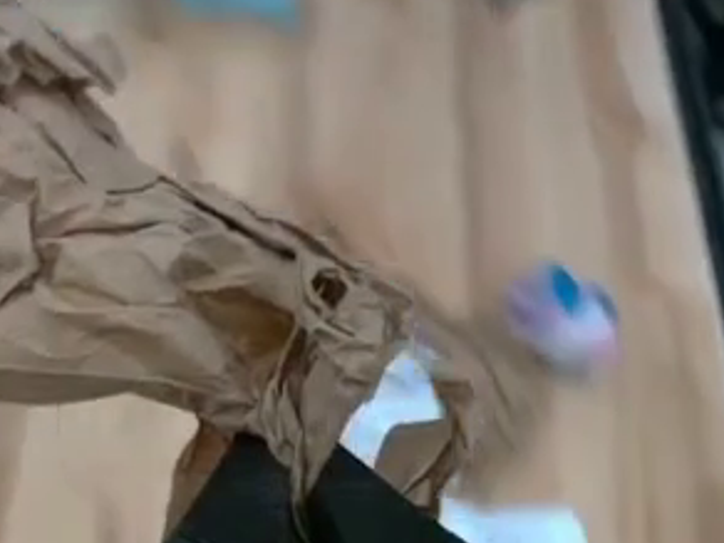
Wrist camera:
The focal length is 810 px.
Point (83, 348) — depth? Approx. 10.9 centimetres.
How far apart, point to point, are point (705, 112) and point (591, 293)? Approx. 19.9 centimetres.
Tell me by how much point (551, 145) is farther from the camera than point (591, 293). Approx. 10.0 centimetres.
